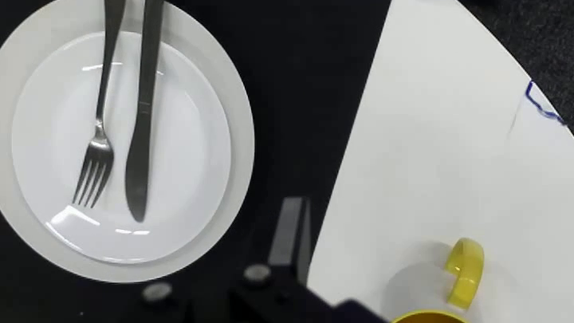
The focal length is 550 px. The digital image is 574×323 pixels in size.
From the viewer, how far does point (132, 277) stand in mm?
482

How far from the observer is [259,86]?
1.505 ft

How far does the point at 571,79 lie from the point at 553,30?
0.348 ft

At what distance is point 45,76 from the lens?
0.48 m

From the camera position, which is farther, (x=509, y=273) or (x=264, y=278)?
(x=509, y=273)

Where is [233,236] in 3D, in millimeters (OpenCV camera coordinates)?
(-45, 65, 482)

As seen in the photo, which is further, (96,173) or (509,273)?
(96,173)

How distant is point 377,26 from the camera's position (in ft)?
1.40

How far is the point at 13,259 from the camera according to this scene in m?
0.54

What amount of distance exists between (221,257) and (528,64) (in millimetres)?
856

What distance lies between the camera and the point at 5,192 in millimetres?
497

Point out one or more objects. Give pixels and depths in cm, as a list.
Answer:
- plate (56, 108): 48.6 cm
- handle (469, 273): 35.8 cm

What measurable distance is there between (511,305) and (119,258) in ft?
1.08

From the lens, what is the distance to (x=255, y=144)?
0.47 meters

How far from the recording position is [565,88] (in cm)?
106.4

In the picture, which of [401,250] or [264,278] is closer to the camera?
[264,278]

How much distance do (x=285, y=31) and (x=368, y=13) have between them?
70 mm

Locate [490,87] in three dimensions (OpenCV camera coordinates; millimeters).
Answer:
(160, -58, 412)
